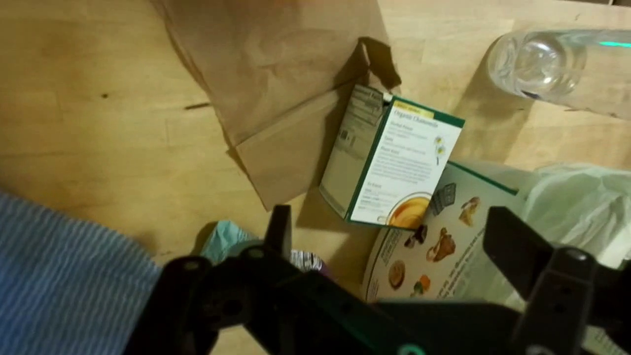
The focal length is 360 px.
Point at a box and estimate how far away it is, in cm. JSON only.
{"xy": [397, 136], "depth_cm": 29.4}
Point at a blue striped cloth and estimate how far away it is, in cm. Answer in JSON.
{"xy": [80, 274], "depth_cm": 30.4}
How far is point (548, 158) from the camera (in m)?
0.464
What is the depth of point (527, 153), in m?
0.447
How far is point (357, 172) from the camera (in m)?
0.302
